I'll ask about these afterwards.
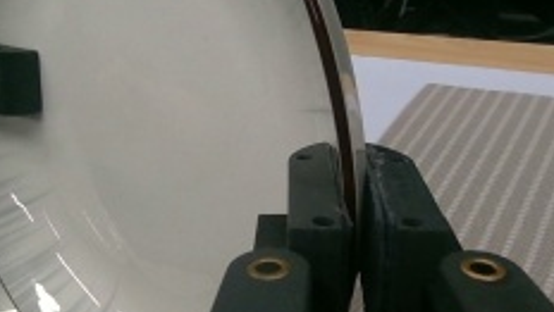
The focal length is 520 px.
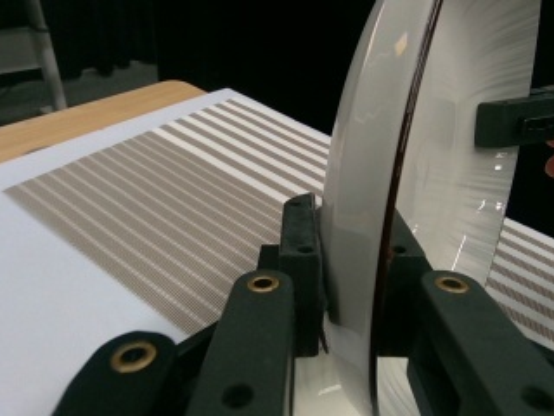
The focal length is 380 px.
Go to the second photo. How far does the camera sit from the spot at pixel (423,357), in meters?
Its depth is about 0.071 meters.
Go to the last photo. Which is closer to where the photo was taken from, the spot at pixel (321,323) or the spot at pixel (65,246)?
The spot at pixel (321,323).
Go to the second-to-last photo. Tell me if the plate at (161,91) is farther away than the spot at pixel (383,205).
Yes
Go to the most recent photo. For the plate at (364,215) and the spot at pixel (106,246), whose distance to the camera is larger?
The spot at pixel (106,246), by depth.
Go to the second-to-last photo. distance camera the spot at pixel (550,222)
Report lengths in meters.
It's about 0.276 meters away.
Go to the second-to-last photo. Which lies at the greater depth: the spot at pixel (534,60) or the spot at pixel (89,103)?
I'd go with the spot at pixel (534,60).
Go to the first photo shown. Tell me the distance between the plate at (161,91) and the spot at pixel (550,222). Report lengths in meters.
Straight line: 0.224 meters.
